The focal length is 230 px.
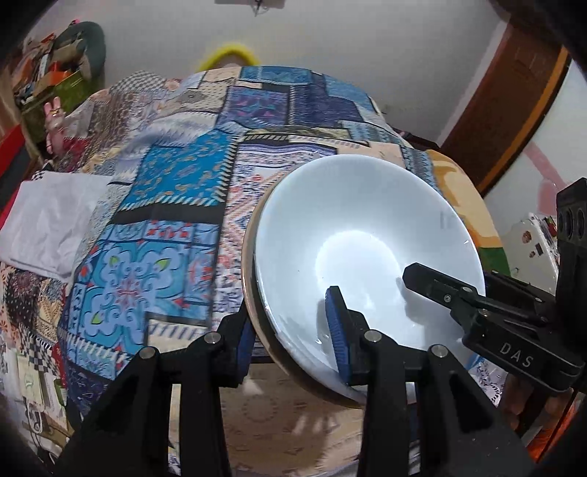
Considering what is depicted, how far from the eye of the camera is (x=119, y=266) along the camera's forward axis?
20.4 centimetres

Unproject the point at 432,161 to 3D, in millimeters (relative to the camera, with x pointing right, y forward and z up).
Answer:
(333, 447, 182)

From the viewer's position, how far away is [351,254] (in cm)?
15.1

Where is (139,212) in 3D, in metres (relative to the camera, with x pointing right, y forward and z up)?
(-0.209, 0.252, 0.033)

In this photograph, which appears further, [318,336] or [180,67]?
[180,67]

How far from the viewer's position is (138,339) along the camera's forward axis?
16.6cm

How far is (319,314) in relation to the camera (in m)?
0.125

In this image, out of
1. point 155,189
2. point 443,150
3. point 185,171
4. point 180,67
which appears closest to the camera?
point 155,189

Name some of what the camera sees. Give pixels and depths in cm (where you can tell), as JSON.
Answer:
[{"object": "patchwork bedspread", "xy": [165, 205], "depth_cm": 25.7}, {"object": "folded white cloth", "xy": [47, 220]}, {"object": "white bowl", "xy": [359, 235], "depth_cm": 15.8}]

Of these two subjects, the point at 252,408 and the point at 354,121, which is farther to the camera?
the point at 354,121

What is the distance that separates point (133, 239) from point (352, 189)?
0.253m

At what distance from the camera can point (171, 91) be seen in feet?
2.001

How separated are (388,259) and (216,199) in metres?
0.222

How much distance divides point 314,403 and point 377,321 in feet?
0.345

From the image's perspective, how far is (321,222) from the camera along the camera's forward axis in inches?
5.65

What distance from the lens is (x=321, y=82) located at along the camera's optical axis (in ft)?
2.147

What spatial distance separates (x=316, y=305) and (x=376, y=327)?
45 millimetres

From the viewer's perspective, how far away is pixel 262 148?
0.358 meters
